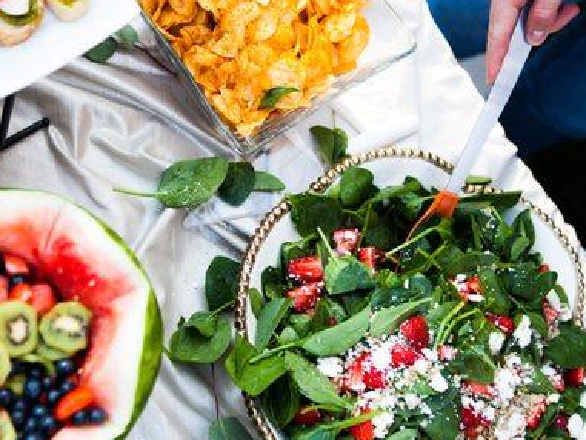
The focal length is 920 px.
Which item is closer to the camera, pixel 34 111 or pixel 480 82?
pixel 34 111

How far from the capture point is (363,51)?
119 cm

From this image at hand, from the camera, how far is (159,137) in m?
1.15

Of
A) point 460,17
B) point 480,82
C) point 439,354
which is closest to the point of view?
point 439,354

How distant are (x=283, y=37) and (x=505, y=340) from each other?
1.44ft

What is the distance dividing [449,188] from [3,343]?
543 millimetres

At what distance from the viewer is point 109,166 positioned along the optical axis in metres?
1.11

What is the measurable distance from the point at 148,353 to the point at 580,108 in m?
1.12

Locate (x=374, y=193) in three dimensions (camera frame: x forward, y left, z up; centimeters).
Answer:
(108, -9, 3)

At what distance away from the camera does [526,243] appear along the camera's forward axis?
110cm

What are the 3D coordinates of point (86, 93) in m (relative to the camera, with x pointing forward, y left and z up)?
(1.13, 0.25, 0.16)

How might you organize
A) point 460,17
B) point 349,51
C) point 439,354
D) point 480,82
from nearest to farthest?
point 439,354 < point 349,51 < point 460,17 < point 480,82

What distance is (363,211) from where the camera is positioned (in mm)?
1049

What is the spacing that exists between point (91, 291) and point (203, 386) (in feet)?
0.88

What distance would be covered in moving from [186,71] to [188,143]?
4.2 inches

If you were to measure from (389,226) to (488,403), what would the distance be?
0.76ft

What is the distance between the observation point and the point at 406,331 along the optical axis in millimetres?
969

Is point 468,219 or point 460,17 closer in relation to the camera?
point 468,219

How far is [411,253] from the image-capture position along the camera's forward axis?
41.6 inches

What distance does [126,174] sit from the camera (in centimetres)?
112

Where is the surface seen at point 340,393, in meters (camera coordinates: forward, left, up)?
(0.95, -0.05, -0.18)

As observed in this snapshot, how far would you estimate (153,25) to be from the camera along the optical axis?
1.09 m

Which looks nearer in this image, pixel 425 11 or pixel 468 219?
pixel 468 219
